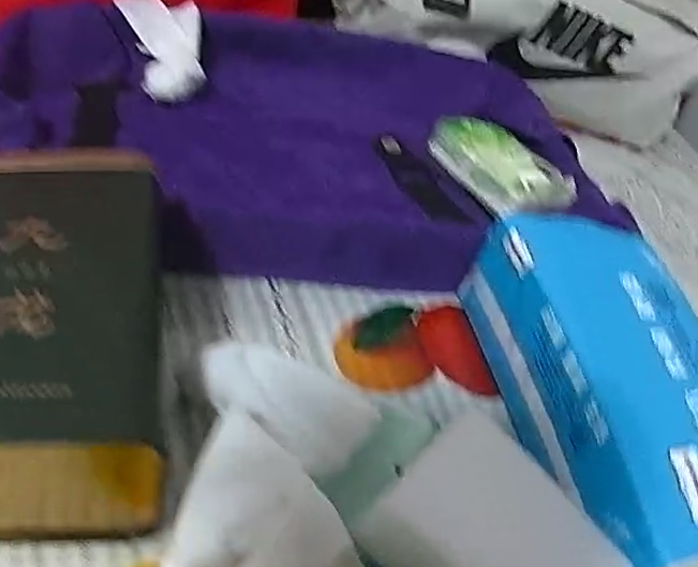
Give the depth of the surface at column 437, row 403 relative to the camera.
Around 26.2 cm

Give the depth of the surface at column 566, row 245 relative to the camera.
Around 26.2 cm

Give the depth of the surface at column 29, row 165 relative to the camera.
Around 20.6 cm

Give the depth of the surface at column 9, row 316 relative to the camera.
Around 15.9 cm

